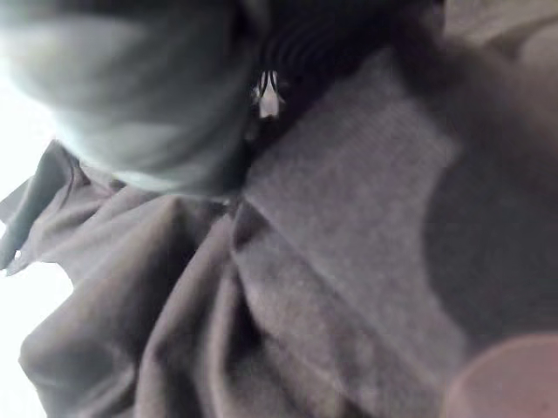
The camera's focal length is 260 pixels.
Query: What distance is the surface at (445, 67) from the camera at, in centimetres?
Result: 6.8 centimetres.
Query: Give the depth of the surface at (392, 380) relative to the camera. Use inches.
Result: 2.5 inches.
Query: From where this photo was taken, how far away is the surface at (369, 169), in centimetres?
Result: 7.2 centimetres.
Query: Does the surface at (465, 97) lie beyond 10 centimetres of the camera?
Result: No.
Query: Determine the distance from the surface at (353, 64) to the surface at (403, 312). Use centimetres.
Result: 6.7 centimetres.
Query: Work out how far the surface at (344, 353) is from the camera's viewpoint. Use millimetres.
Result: 70 millimetres.
